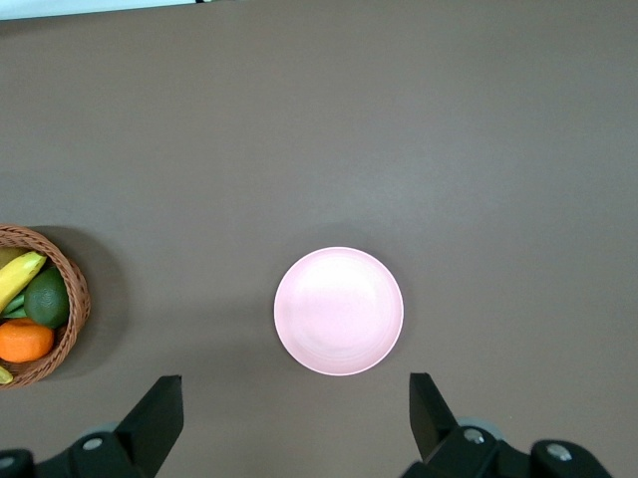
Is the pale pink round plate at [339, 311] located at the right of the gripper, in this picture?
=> yes
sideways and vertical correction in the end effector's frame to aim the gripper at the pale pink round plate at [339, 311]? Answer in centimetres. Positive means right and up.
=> 4, -10
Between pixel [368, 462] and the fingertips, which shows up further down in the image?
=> pixel [368, 462]
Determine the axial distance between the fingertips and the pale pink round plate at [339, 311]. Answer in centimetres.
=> 43
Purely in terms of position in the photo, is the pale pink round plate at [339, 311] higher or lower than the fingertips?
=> higher
